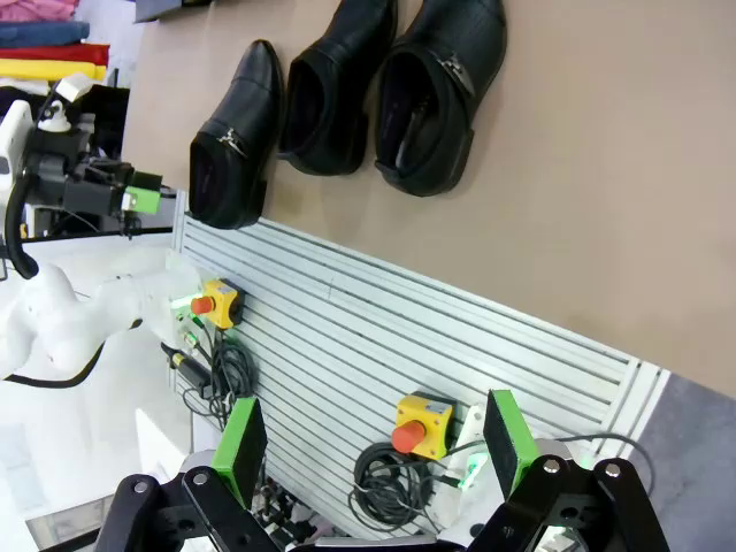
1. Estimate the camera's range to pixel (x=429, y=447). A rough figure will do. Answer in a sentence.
The distance between the camera and pixel (x=429, y=447) comes out to 56 centimeters.
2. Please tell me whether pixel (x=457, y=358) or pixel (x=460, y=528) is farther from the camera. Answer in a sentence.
Of pixel (x=457, y=358) and pixel (x=460, y=528), the more remote from the camera is pixel (x=457, y=358).
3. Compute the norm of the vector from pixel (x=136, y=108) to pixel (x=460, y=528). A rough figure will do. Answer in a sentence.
The vector from pixel (x=136, y=108) to pixel (x=460, y=528) has a length of 100 centimeters.
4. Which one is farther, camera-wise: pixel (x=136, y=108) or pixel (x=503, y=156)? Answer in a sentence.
Between pixel (x=503, y=156) and pixel (x=136, y=108), the one that lies farther from the camera is pixel (x=136, y=108).
